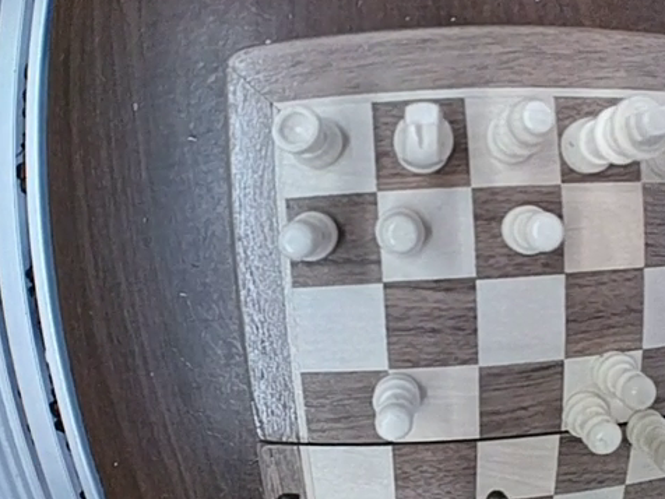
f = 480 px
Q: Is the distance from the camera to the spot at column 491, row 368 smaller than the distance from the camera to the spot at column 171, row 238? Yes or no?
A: Yes.
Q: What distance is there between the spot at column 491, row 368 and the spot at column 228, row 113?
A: 12.5 cm.
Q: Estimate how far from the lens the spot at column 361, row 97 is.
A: 15.1 cm.
